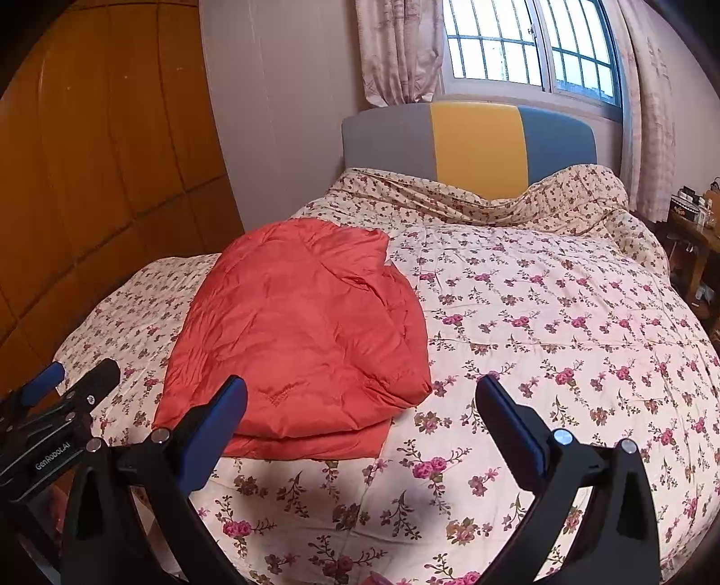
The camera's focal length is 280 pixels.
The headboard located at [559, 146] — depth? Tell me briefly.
The depth of the headboard located at [559, 146] is 78.2 cm.
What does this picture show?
It shows a robot's or hand-held gripper's view of a bedroom, with a red quilted item folded on a bed.
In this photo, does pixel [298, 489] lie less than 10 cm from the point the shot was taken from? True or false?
False
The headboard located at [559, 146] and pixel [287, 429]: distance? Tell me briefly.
Taking depth into account, the headboard located at [559, 146] and pixel [287, 429] are 128.2 cm apart.
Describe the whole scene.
A bed with floral bedding stands below a barred window with curtains, with a folded red puffy item lying on it. The headboard has grey, yellow and blue sections, and there is brown panelling on the left and a cluttered wooden table on the right. Black gripper jaws with blue pads reach in from the bottom of the view.
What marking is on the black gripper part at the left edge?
White lettering
